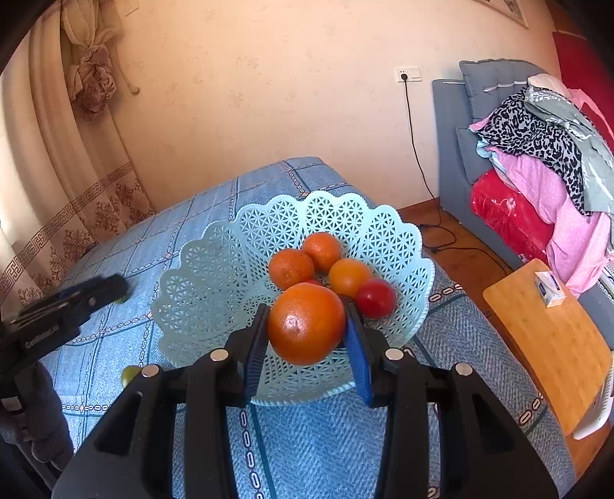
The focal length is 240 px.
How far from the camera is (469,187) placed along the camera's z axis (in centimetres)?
106.5

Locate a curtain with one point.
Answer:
[68, 161]

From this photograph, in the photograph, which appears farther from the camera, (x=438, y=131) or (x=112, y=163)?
(x=438, y=131)

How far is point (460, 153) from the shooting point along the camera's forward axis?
1031 mm

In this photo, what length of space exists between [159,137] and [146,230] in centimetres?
75.1

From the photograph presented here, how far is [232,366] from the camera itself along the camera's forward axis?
0.240 ft

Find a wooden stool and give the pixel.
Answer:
[552, 345]

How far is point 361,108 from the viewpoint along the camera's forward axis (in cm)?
103.2

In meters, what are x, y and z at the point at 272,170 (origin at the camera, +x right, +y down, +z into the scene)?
(-0.074, -0.189, 0.521)

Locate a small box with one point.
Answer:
[551,287]

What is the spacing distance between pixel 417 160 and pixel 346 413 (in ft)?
4.792

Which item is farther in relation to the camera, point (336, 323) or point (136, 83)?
point (136, 83)

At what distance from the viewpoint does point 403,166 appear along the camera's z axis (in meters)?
1.254

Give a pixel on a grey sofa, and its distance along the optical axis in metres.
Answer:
[453,153], 1.090 metres

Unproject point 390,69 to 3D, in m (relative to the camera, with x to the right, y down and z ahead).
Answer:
(0.454, -0.965, 0.909)

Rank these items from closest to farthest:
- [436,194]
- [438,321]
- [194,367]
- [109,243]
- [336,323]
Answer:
[194,367] < [336,323] < [438,321] < [109,243] < [436,194]

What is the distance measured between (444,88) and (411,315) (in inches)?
56.48

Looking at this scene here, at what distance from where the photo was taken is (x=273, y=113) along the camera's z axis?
0.983 meters

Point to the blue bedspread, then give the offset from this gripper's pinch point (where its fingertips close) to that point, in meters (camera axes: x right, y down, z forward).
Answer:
[325, 441], offset (0.012, 0.079, -0.021)

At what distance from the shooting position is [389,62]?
88.2 cm

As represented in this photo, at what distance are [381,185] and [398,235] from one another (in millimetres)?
1241

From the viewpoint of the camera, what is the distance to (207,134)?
976 millimetres

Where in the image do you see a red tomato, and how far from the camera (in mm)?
[376,298], 148 mm
